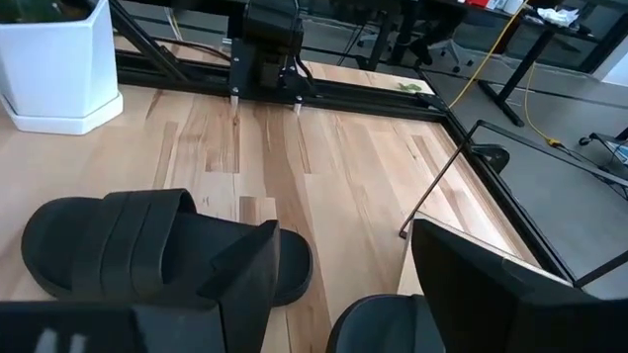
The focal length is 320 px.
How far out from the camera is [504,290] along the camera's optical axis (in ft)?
0.198

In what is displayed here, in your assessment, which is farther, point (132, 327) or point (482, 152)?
point (482, 152)

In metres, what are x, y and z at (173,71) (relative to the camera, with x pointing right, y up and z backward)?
(-0.221, 0.165, -0.507)

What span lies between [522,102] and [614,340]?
4.336m

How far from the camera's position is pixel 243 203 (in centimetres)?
39.5

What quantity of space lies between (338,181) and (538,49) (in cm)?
361.8

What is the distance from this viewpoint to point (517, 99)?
360.3 centimetres

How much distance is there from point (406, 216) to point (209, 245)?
0.893ft

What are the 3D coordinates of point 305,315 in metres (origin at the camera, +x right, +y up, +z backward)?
(-0.009, -0.137, -0.312)

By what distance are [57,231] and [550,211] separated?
2.723 m

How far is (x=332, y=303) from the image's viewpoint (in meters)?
0.329

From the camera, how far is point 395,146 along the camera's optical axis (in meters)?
0.567

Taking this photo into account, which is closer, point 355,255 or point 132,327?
point 132,327

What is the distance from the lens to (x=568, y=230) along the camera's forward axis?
210.9 cm

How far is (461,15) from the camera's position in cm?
329.8

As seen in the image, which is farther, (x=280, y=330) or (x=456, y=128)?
(x=456, y=128)

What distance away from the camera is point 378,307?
26.0 cm
